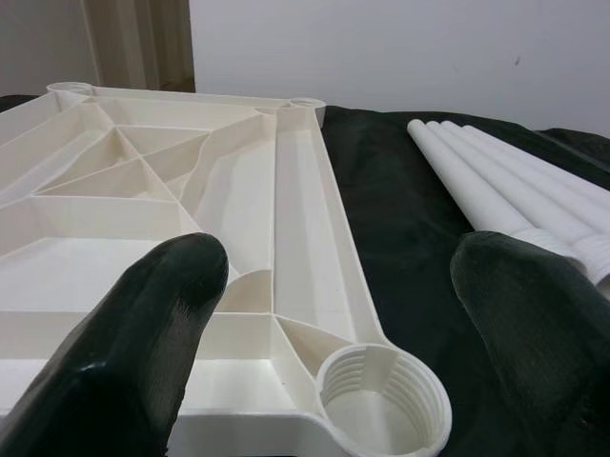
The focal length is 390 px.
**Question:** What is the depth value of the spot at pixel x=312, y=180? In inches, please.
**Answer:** Roughly 14.9 in

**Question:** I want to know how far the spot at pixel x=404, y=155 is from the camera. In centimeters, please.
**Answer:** Roughly 47.7 cm

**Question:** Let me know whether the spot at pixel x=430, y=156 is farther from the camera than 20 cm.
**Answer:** Yes

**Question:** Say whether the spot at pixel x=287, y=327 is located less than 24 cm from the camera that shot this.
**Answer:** Yes

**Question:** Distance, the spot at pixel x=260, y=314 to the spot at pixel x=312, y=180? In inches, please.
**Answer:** Roughly 8.8 in

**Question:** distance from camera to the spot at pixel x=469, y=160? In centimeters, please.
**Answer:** Roughly 45.1 cm

